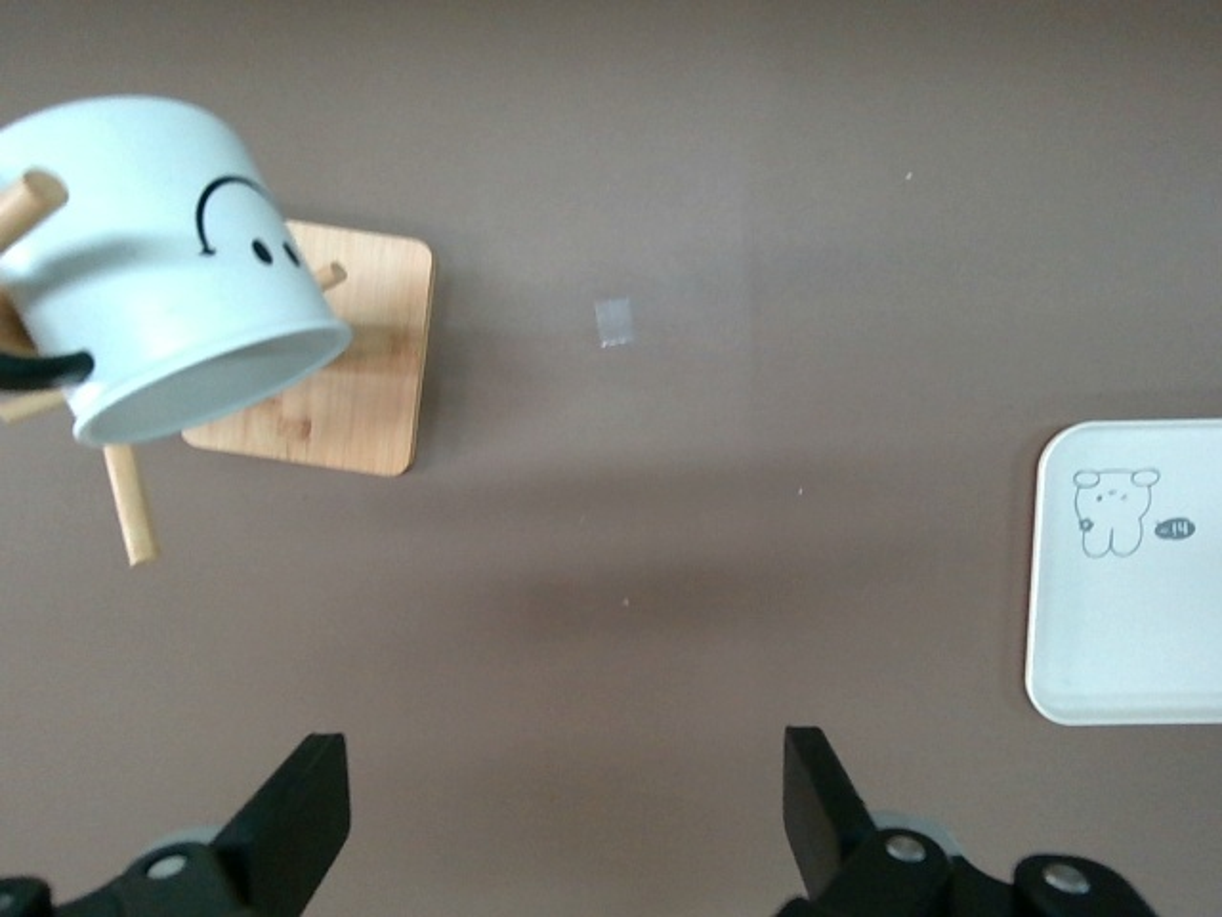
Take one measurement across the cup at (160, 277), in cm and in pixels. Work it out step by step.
True span ≈ 12.4 cm
Edge pixels: (73, 101), (227, 413)
Apparent span = √((227 − 73)² + (413 − 101)²) = 348 px
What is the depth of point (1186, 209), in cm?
48.6
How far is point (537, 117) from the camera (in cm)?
48.4
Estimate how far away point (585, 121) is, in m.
0.484
